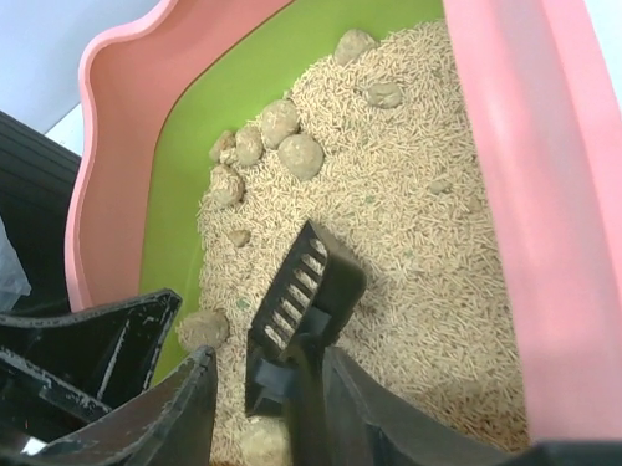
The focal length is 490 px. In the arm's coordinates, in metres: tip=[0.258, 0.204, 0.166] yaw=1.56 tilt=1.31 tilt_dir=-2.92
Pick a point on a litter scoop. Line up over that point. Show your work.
Litter scoop: pixel (305, 298)
Spot straight below the gripper: (430, 400)
Gap right in the picture ≈ -0.040 m
Gap up in the picture ≈ 0.049 m
Picture right, in the arm's axes = (cos(yaw), sin(yaw)) = (cos(1.56), sin(1.56)) = (0.011, 1.000)
Picture up, in the arm's axes = (-sin(yaw), cos(yaw)) = (-1.000, 0.011)
Move = gap right · picture right + gap up · picture up = -0.040 · (0.011, 1.000) + 0.049 · (-1.000, 0.011) = (-0.049, -0.039) m
New position = tip + move = (0.258, 0.204) + (-0.049, -0.039) = (0.209, 0.165) m
Distance to move = √((-0.049)² + (-0.039)²) = 0.063 m
Lined up before the move (within 0.02 m)? 0.063 ≥ 0.02, so no
